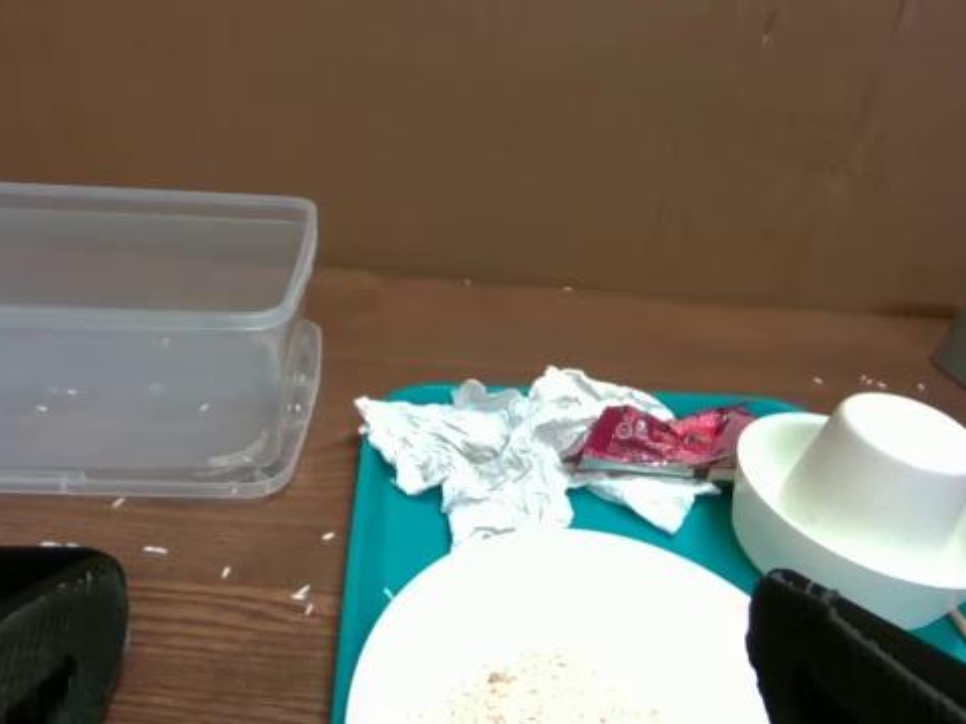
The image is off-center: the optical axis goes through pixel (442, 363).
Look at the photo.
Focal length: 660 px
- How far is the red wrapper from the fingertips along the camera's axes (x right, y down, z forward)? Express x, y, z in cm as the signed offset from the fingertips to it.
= (10.4, 0.8, 24.8)
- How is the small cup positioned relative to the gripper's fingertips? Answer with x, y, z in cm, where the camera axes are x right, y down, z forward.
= (18.9, 1.9, 18.3)
